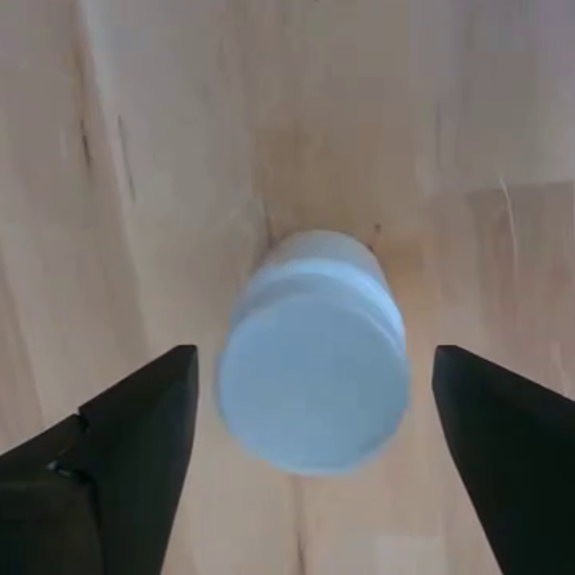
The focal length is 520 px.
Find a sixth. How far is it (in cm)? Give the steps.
Location: (310, 352)
Edge pixels: (231, 327), (410, 381)
Apparent size = √((410 - 231)² + (381 - 327)²) = 187 px
True size ≈ 3.4 cm
Depth = focal length × true size / apparent size = 520 × 3.4 / 187 = 9.5 cm
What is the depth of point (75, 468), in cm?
6.1
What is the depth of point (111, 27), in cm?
15.4
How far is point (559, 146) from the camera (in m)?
0.15
